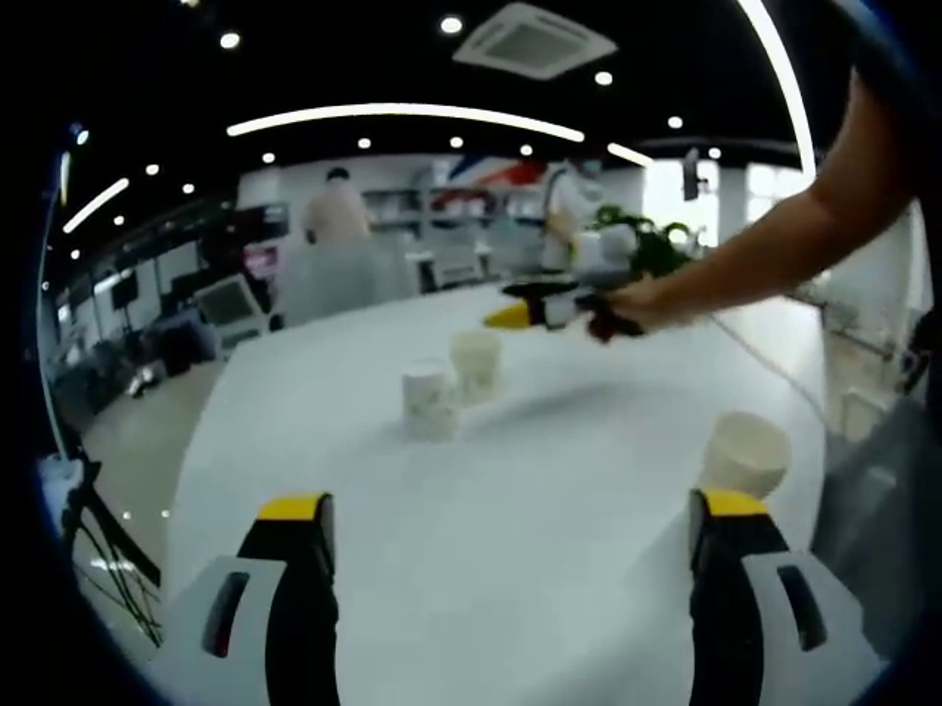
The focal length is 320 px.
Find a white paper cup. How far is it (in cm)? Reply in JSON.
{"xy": [476, 349], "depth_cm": 40.6}
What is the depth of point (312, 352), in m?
0.645
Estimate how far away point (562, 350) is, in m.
0.600
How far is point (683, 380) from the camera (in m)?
0.470
